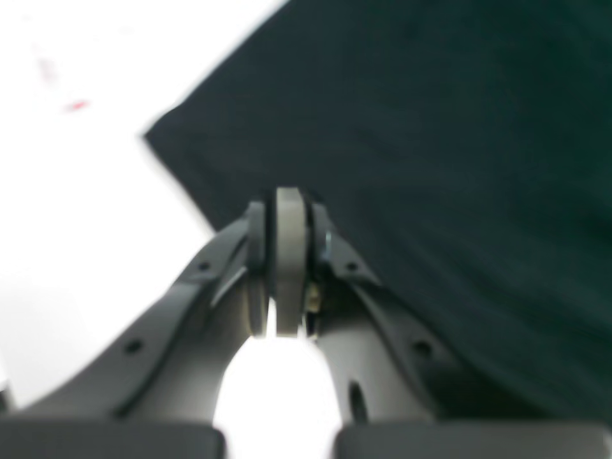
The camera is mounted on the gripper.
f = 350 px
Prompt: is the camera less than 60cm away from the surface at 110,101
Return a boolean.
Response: true

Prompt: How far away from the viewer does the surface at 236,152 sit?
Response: 24cm

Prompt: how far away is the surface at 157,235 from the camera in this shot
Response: 26cm

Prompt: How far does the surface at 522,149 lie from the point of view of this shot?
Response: 21cm

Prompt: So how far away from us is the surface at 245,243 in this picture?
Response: 9cm

